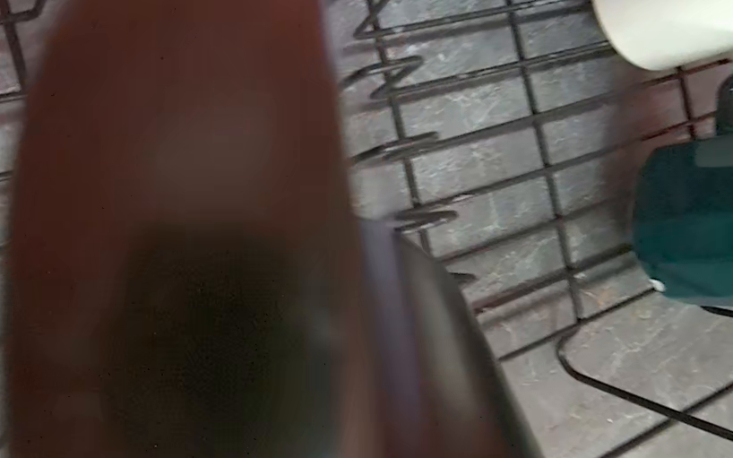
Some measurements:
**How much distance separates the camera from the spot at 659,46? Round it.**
Estimated at 33 cm.

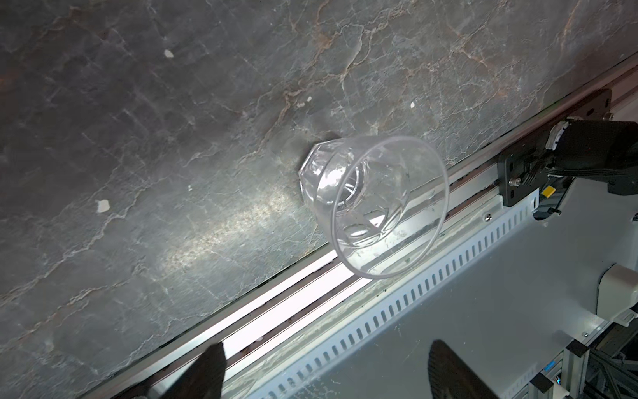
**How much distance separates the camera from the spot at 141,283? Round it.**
Estimated at 20 cm.

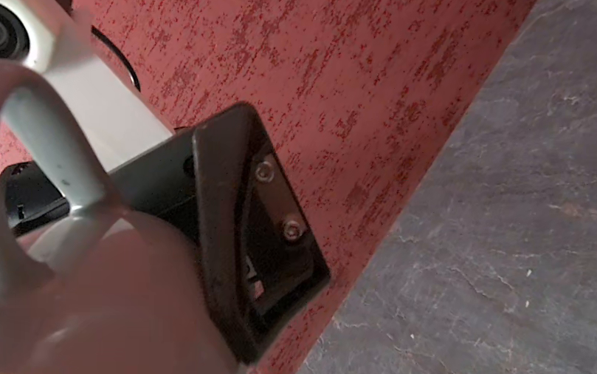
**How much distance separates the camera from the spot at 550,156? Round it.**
Estimated at 54 cm.

